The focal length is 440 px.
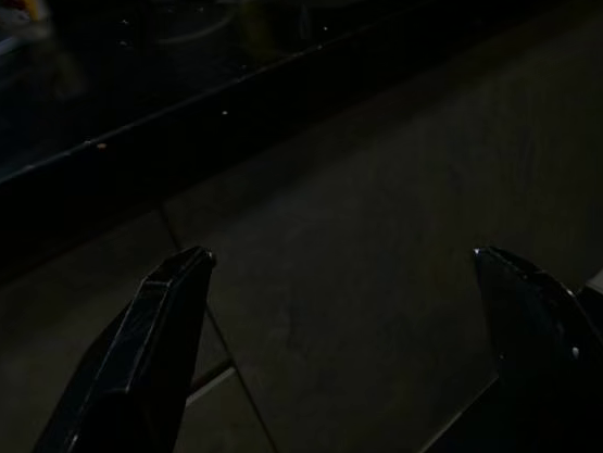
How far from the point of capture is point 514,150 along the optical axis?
1.867 feet

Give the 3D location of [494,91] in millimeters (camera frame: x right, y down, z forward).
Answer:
(217, -152, 487)

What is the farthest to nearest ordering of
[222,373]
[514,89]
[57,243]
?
[514,89] → [222,373] → [57,243]

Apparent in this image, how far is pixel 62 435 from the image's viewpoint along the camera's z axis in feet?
0.204

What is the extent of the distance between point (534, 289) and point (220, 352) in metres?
0.340

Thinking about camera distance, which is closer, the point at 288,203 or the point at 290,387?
the point at 288,203

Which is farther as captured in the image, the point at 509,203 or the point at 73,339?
the point at 509,203

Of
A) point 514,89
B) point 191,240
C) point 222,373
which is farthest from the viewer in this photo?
point 514,89

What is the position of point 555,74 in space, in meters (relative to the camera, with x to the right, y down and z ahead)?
(0.330, -0.197, 0.558)

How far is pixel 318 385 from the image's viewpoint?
505 mm

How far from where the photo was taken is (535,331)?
0.267 feet

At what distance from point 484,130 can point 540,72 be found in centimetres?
12.0

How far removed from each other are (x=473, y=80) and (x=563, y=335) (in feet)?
1.439

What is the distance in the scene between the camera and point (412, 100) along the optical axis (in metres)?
0.406

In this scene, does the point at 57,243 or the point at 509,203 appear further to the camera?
the point at 509,203

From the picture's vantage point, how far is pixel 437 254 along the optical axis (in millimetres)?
550

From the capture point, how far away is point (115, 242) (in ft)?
0.931

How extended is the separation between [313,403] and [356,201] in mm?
250

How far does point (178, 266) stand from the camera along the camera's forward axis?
95 mm

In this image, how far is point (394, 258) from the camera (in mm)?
494

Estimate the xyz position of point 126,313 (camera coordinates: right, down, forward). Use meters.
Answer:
(-0.031, 0.016, 0.081)

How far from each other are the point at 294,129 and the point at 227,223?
8.6cm

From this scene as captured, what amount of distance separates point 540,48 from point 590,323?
21.45 inches
